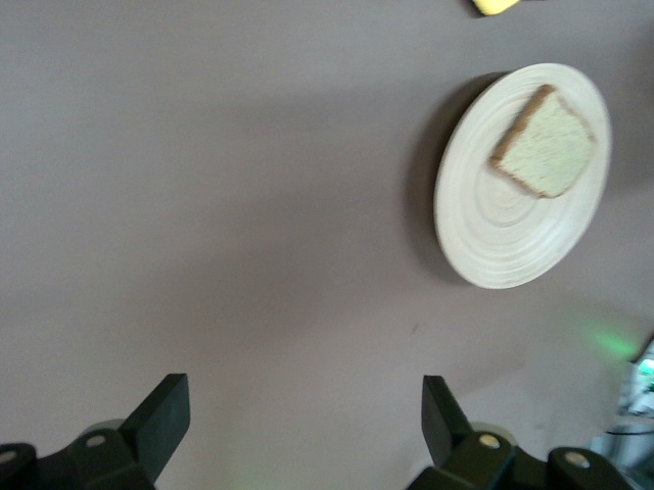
**Camera distance of the spot at pixel (369, 204)?
(1) 74.0 cm (2) 111.8 cm (3) 48.9 cm**
(3) 48.9 cm

**What's the z-distance of the spot at pixel (523, 15) from the camera?
(1) 49.3 cm (2) 164.0 cm (3) 89.9 cm (4) 27.0 cm**
(1) 49.3 cm

**What is the range offset of the plate at (492, 230) behind the spot at pixel (184, 18)?
(1) 21.1 cm (2) 9.8 cm**
(1) 21.1 cm

**Report the depth value at the toast at (545, 144).
(1) 108.9 cm (2) 51.9 cm**
(2) 51.9 cm

**Compare the spot at pixel (447, 209) with the spot at pixel (271, 145): which one is closer to the camera?
(1) the spot at pixel (447, 209) (2) the spot at pixel (271, 145)**
(2) the spot at pixel (271, 145)

